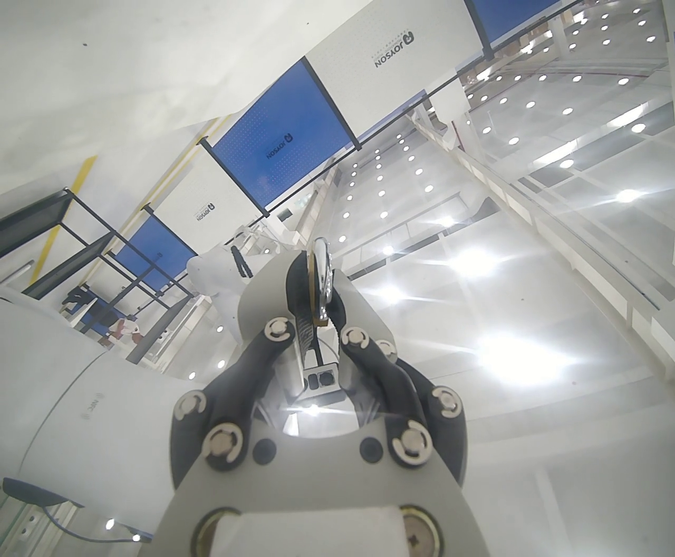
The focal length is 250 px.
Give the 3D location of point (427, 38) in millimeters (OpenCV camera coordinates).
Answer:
(881, -2112, 2085)

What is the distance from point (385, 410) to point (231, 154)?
359.7 centimetres

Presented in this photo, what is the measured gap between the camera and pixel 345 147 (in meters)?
2.800

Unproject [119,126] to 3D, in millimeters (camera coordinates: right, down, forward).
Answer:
(-216, -157, 246)

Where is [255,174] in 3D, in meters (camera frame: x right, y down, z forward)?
(-0.913, -1.315, 3.160)

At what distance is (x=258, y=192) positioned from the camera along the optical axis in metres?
3.296

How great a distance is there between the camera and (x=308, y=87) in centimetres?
251.1

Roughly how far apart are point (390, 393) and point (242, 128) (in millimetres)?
3458

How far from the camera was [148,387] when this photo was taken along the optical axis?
42.5 centimetres

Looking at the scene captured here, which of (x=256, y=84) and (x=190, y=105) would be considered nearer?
(x=190, y=105)

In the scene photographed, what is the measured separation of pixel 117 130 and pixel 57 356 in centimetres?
34.9

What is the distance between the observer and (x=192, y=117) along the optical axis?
1.256 feet

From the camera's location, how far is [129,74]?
178mm

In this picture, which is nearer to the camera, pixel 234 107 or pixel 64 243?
pixel 234 107

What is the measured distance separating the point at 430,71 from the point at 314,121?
1.199 metres

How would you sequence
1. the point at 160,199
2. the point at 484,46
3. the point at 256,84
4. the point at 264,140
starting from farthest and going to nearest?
the point at 160,199
the point at 264,140
the point at 484,46
the point at 256,84

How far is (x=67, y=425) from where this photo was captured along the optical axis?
0.320m

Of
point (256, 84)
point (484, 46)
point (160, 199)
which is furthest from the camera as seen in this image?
point (160, 199)

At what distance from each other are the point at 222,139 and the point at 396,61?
2081 millimetres

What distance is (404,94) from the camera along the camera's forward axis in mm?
2396

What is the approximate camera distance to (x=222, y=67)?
28.5 cm

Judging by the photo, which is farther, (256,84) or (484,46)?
(484,46)

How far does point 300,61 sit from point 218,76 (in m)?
2.815
